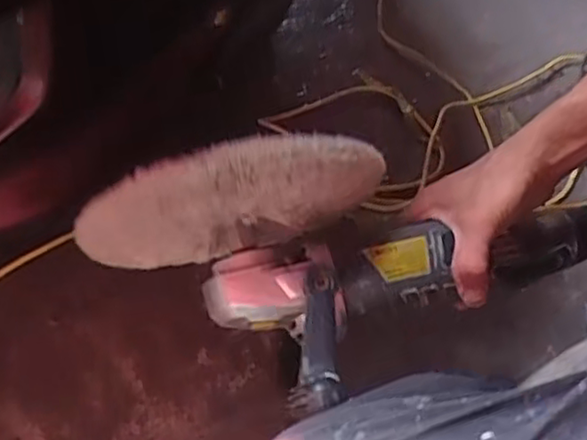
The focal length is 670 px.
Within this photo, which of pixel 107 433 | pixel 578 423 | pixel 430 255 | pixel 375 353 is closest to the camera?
pixel 578 423

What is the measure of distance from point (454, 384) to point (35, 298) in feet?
1.76

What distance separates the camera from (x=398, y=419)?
387mm

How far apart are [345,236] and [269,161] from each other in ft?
1.36

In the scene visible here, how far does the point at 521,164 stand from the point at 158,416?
435mm

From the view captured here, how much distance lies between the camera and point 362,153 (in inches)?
19.39

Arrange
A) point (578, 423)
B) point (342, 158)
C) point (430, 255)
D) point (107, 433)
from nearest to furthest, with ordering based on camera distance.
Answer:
point (578, 423) → point (342, 158) → point (430, 255) → point (107, 433)

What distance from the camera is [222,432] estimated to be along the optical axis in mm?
683

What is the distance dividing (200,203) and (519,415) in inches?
9.35

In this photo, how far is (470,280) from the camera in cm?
52.8

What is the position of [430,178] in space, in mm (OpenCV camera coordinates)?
(185, -57, 922)

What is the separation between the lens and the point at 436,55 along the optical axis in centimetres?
115.5

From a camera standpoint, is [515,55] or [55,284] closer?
[55,284]

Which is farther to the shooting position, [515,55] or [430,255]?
[515,55]

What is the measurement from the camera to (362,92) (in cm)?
102.4

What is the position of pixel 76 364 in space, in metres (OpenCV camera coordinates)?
(-0.233, 0.156, 0.723)

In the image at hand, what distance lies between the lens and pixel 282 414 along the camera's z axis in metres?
0.70

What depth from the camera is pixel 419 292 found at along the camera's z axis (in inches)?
21.01

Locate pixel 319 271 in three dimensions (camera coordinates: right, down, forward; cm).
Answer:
(2.0, 3.9, 50.9)

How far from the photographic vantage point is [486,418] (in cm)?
38.5

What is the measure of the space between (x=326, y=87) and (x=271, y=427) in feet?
1.75

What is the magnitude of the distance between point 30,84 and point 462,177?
13.98 inches

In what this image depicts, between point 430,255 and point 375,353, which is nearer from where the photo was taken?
point 430,255
